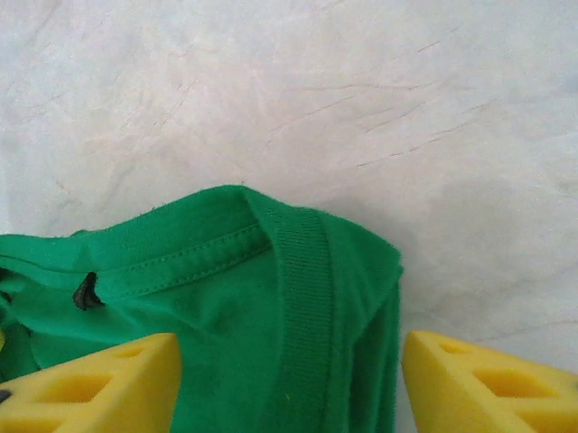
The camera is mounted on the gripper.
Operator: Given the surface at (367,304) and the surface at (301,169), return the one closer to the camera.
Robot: the surface at (367,304)
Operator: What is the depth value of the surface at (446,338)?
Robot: approx. 8.4 centimetres
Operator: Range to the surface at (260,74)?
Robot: approx. 16.5 centimetres
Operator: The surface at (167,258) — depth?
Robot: approx. 12.1 centimetres
